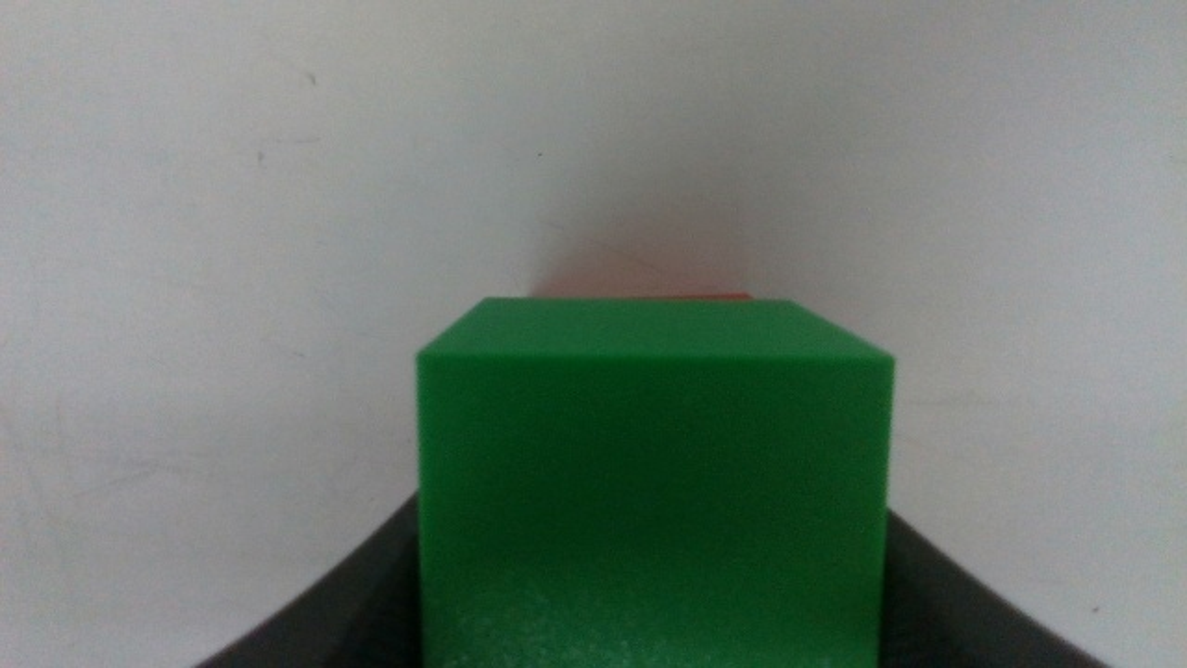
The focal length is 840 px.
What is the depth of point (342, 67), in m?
0.180
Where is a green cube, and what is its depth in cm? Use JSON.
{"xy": [657, 433], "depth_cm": 9.6}
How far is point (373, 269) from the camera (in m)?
0.188
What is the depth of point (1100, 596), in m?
0.202
